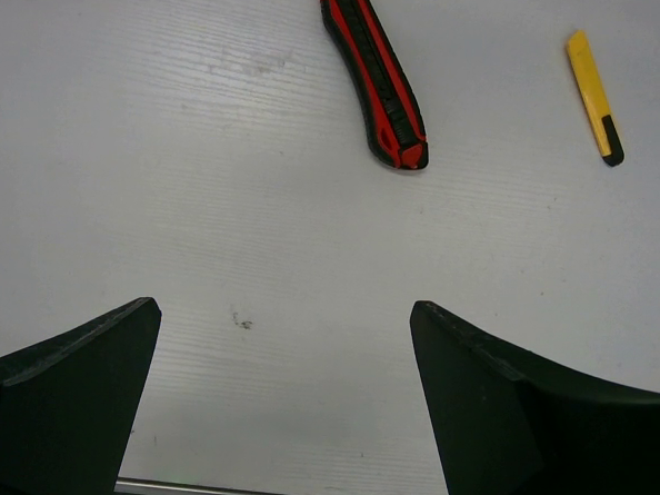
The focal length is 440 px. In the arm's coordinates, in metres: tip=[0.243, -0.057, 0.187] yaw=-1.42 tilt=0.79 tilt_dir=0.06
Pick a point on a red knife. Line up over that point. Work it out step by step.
Red knife: at (377, 76)
Where the gripper would land: (272, 258)
Offset right in the image ≈ 0.072 m
Offset up in the image ≈ 0.127 m
Image right, in the arm's axes = (cos(yaw), sin(yaw)) = (cos(-1.42), sin(-1.42)) = (0.150, -0.989)
Image up, in the arm's axes = (-sin(yaw), cos(yaw)) = (0.989, 0.150)
Move = offset right * image right + offset up * image up = 0.072 * (0.150, -0.989) + 0.127 * (0.989, 0.150) = (0.136, -0.052) m
New position = tip + move = (0.243, -0.057) + (0.136, -0.052) = (0.379, -0.109) m
Length of the move = sqrt(0.136^2 + (-0.052)^2) = 0.146 m
Lined up before moving (within 0.02 m)? 0.146 >= 0.02, so no
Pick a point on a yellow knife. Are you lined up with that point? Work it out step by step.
Yellow knife: at (593, 97)
Where the gripper would land: (272, 258)
Offset right in the image ≈ 0.235 m
Offset up in the image ≈ 0.119 m
Image right, in the arm's axes = (cos(yaw), sin(yaw)) = (cos(-1.42), sin(-1.42)) = (0.150, -0.989)
Image up, in the arm's axes = (-sin(yaw), cos(yaw)) = (0.989, 0.150)
Move = offset right * image right + offset up * image up = 0.235 * (0.150, -0.989) + 0.119 * (0.989, 0.150) = (0.153, -0.215) m
New position = tip + move = (0.243, -0.057) + (0.153, -0.215) = (0.396, -0.272) m
Length of the move = sqrt(0.153^2 + (-0.215)^2) = 0.264 m
Lined up (within 0.02 m)? 0.264 >= 0.02, so no
